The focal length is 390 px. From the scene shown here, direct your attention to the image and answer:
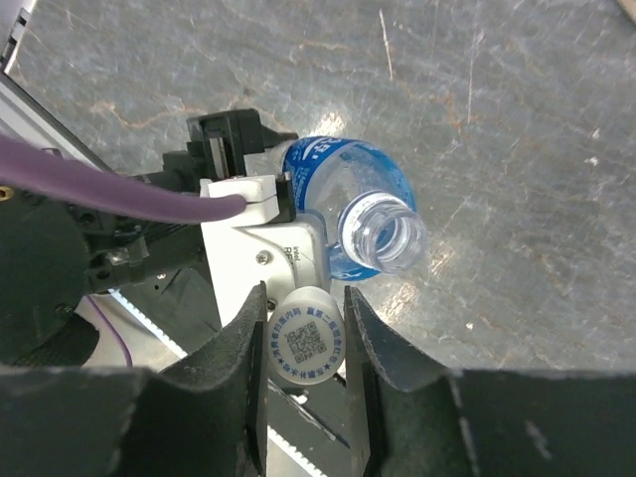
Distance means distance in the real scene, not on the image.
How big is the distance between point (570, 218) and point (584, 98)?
0.113 metres

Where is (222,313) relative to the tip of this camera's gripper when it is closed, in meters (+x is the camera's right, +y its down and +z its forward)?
(-0.036, 0.009, 0.007)

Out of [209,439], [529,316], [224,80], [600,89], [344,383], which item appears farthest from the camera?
[344,383]

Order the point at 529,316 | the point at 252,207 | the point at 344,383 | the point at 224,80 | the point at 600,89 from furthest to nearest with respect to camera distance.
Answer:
the point at 344,383, the point at 224,80, the point at 529,316, the point at 600,89, the point at 252,207

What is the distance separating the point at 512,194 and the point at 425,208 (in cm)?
8.6

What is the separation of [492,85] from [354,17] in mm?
155

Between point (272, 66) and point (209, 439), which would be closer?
point (209, 439)

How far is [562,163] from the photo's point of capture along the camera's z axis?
0.376 m

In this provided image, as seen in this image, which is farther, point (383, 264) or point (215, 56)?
point (215, 56)

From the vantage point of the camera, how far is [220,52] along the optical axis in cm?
43.1

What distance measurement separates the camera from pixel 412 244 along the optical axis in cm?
14.5

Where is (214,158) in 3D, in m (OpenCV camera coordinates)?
(-0.049, -0.039, 0.185)

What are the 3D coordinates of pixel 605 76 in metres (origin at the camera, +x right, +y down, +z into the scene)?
(0.268, -0.152, 0.356)

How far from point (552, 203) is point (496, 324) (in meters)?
0.139

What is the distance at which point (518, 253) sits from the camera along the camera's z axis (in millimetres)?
400

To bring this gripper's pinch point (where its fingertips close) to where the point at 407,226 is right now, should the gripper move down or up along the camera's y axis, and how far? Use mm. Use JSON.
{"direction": "up", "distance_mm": 26}

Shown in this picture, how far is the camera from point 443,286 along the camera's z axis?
1.389 ft

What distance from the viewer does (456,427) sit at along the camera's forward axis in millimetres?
44

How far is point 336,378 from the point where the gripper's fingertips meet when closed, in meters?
0.355

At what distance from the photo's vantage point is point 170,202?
9.1 centimetres

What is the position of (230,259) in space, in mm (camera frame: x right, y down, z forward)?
(-33, 8, 149)

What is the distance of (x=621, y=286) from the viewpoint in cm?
38.5

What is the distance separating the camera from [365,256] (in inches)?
5.79

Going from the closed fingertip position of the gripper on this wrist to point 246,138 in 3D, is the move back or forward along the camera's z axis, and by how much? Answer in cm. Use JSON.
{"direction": "forward", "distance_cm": 4.3}

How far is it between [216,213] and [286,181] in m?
0.042

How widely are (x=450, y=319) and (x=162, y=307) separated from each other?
356 millimetres

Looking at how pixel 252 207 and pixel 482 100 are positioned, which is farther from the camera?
pixel 482 100
